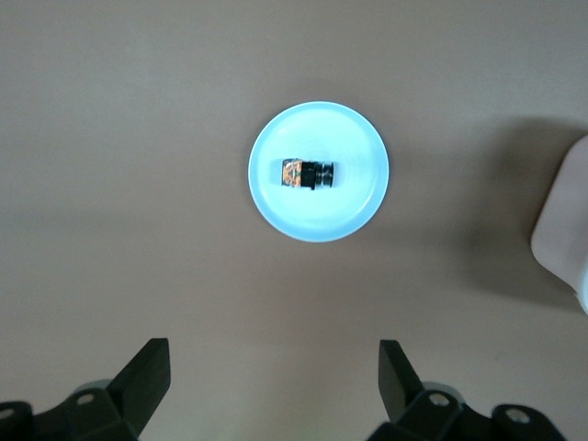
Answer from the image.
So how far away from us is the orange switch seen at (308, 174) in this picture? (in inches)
18.1in.
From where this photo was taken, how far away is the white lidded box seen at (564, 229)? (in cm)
42.9cm.
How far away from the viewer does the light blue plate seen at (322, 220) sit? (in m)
0.501m.
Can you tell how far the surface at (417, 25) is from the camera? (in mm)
440mm.
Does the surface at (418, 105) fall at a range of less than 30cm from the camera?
No.
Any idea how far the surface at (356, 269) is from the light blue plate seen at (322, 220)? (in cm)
9.4cm.
